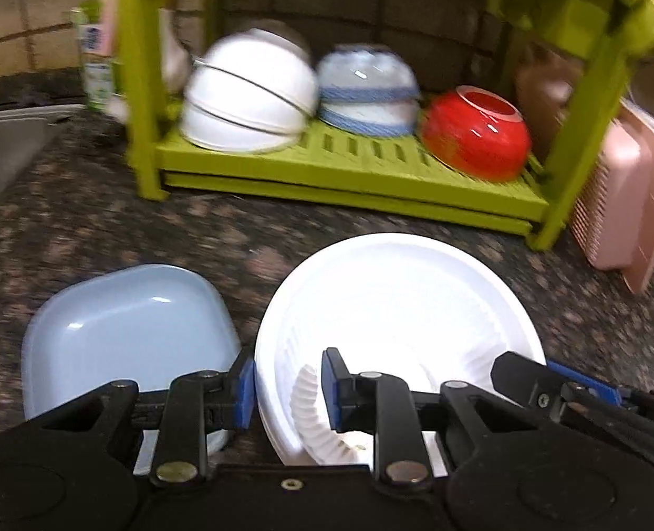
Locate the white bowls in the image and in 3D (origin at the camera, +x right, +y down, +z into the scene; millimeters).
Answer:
[249, 96], at (-64, -145, 308)

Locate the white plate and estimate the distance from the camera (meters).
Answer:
[401, 311], 0.200 meters

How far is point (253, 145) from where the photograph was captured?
0.332 meters

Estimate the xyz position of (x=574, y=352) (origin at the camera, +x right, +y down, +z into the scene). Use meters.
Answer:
(0.225, 0.078, 0.296)

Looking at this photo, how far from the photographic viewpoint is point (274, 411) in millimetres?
126

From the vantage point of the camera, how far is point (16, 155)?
1.736 ft

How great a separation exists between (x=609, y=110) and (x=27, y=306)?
0.526m

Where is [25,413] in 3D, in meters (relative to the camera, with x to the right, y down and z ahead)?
(-0.202, 0.102, 0.193)

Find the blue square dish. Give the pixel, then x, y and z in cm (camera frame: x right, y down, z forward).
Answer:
[128,332], at (-13.3, 4.6, 23.8)

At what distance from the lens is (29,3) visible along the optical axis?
1.346 feet

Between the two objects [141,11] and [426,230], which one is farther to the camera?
[426,230]

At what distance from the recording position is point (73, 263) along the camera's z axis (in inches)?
11.42

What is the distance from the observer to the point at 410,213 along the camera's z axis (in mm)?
376

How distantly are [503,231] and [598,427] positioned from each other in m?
0.341

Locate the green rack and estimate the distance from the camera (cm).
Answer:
[344,176], 34.8 cm

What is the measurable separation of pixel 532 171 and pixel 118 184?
18.09 inches

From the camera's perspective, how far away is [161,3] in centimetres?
26.1

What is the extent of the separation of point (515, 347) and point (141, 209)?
0.339 meters

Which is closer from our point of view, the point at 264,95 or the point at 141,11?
the point at 141,11

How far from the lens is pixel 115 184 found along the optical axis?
1.224 feet

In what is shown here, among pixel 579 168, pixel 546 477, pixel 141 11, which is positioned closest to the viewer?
pixel 546 477

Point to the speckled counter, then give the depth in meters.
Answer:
(133, 233), 0.327 meters
